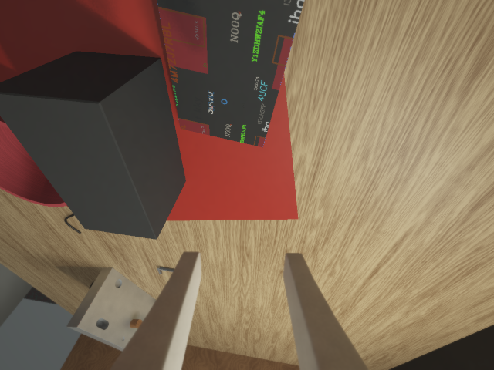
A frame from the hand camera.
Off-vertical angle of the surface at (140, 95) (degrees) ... 0°
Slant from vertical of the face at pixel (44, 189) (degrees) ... 5°
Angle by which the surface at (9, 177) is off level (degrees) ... 85°
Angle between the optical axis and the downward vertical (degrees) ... 44°
